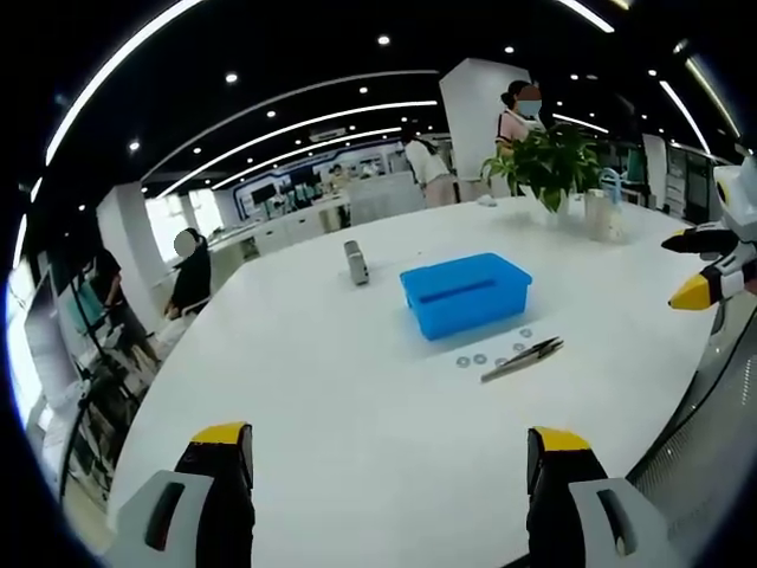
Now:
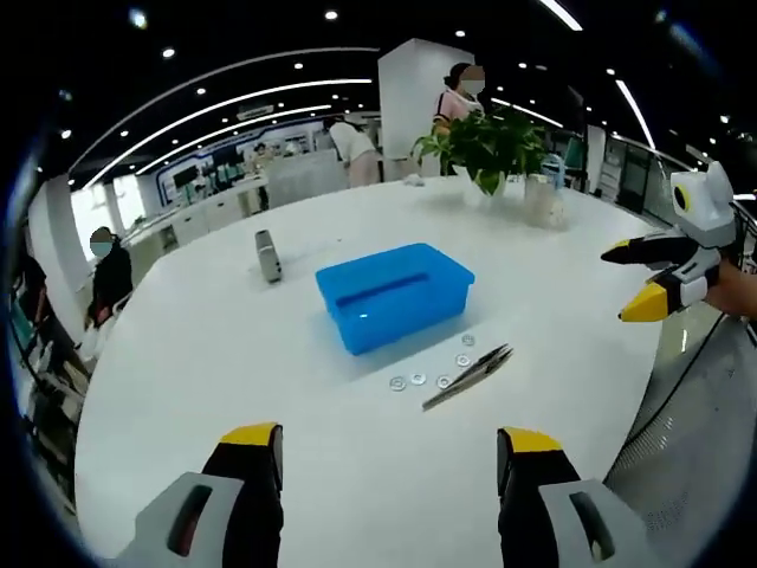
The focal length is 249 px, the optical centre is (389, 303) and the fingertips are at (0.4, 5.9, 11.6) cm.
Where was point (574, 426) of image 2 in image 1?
[614, 414]
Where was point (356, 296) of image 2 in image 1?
[435, 296]
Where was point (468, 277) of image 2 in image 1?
[527, 279]
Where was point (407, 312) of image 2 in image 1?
[475, 305]
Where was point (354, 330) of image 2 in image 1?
[431, 321]
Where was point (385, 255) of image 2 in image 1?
[459, 262]
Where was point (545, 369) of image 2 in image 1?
[592, 361]
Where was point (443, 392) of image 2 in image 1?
[499, 369]
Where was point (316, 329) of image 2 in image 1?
[398, 322]
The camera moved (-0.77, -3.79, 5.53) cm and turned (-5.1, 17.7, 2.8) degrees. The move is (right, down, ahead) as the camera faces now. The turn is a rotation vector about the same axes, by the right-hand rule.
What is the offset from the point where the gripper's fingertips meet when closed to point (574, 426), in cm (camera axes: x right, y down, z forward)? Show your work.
Same point in image 1: (614, 414)
Lens distortion: too large to triangulate
Depth by eye: about 16.9 cm
Right of the camera: about 17.9 cm
Down from the camera: about 11.9 cm
From the fingertips = (right, down, depth) - fingertips = (17.9, 11.9, 16.9) - (0.4, 5.9, 11.6) = (17.5, 6.0, 5.3) cm
Is that point where the fingertips would close? no
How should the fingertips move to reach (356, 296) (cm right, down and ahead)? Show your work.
Same point in image 1: (435, 296)
Lens distortion: small
Without the rotation = (435, 296) rotated by (5.1, -17.7, -2.8) degrees = (356, 273)
Parallax in y = 273 - 296 = -23 px
Pixels from centre = 273 - 303 = -30 px
Depth = (focal length * move down - pixels from centre * move ahead) / parallax = (249 * (-3.79) - (-30) * 5.53) / (-23) = (-943.71 - (-165.9)) / (-23) = -777.81 / (-23) = 33.8 cm
Right of the camera = (x - centre x) * depth / focal length = (356 - 389) * 33.8 / 249 = -4.5 cm
Down from the camera = (y - centre y) * depth / focal length = (296 - 303) * 33.8 / 249 = -1.0 cm
From the fingertips = (right, down, depth) - fingertips = (-4.5, -1.0, 33.8) - (0.4, 5.9, 11.6) = (-4.9, -6.9, 22.2) cm
Is that point where the fingertips would close? no
